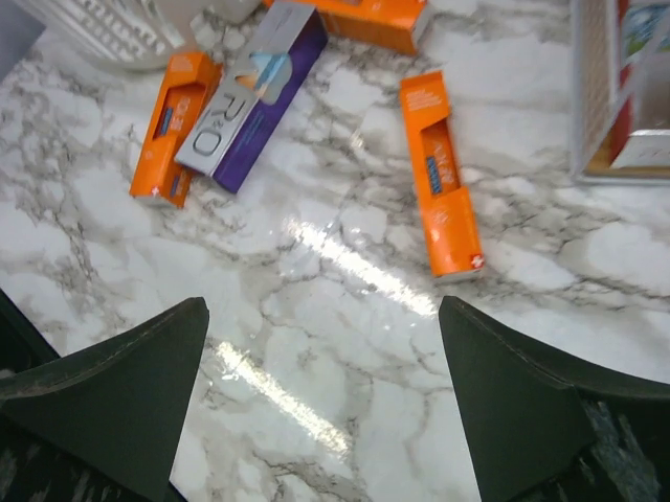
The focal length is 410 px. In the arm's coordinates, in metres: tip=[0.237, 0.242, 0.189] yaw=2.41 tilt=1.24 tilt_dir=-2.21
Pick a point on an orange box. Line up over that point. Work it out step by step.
Orange box: at (447, 214)
Going straight down, the gripper lands at: (390, 357)
Error right in the picture ≈ 0.050 m
Error up in the picture ≈ 0.092 m
Picture right, in the arm's axes = (cos(yaw), sin(yaw)) = (cos(2.41), sin(2.41)) = (-0.744, 0.668)
Picture up, in the arm's axes = (-sin(yaw), cos(yaw)) = (-0.668, -0.744)
Move = error right × picture right + error up × picture up = 0.050 × (-0.744, 0.668) + 0.092 × (-0.668, -0.744) = (-0.099, -0.035) m
Target = tip + move = (0.237, 0.242) + (-0.099, -0.035) = (0.138, 0.207) m
Distance to move = √((-0.099)² + (-0.035)²) = 0.105 m
Lined up before moving (within 0.02 m)? 0.105 ≥ 0.02, so no
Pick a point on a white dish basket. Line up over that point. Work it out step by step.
White dish basket: at (133, 36)
Going straight down, the gripper lands at: (390, 357)
Error right in the picture ≈ -0.226 m
Error up in the picture ≈ 0.308 m
Picture right, in the arm's axes = (cos(yaw), sin(yaw)) = (cos(2.41), sin(2.41)) = (-0.744, 0.668)
Picture up, in the arm's axes = (-sin(yaw), cos(yaw)) = (-0.668, -0.744)
Move = error right × picture right + error up × picture up = -0.226 × (-0.744, 0.668) + 0.308 × (-0.668, -0.744) = (-0.038, -0.380) m
Target = tip + move = (0.237, 0.242) + (-0.038, -0.380) = (0.199, -0.138) m
Distance to move = √((-0.038)² + (-0.380)²) = 0.382 m
Lined up before moving (within 0.02 m)? 0.382 ≥ 0.02, so no
